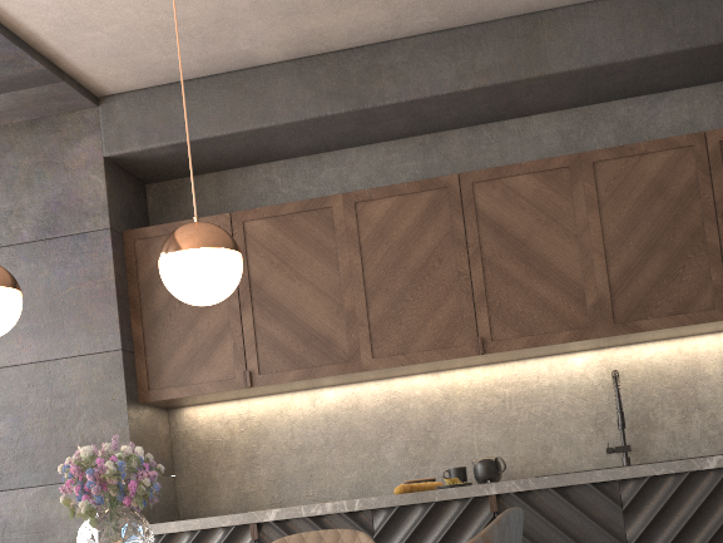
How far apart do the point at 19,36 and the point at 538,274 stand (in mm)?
2473

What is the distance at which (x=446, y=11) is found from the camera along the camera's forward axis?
202 inches

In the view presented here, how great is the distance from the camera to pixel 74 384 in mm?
5392

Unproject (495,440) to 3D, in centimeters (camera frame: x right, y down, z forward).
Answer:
(66, 82, 535)

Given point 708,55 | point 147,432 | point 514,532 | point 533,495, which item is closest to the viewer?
point 514,532

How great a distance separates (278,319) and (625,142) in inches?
74.8

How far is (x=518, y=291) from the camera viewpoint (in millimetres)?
5128

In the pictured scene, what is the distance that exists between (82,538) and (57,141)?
3.01m

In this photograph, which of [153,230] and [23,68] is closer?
[23,68]

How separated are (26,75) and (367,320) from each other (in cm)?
188

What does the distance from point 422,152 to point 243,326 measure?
4.19 ft

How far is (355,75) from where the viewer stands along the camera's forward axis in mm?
5363

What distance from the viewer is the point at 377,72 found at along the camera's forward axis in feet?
17.5

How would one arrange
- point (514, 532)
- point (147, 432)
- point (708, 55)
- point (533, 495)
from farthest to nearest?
point (147, 432) > point (708, 55) > point (533, 495) > point (514, 532)

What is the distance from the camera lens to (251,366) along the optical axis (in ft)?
17.5

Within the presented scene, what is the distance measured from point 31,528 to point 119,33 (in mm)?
2329

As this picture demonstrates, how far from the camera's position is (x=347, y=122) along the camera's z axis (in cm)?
547

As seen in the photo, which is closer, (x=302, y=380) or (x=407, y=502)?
(x=407, y=502)

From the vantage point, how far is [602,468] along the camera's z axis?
5.21 m

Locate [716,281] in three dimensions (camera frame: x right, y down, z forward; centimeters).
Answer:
(158, 4, 493)

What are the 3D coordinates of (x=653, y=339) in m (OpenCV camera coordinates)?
(1.39, 0.32, 5.22)

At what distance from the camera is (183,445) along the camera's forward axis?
18.8ft

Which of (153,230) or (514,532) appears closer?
(514,532)
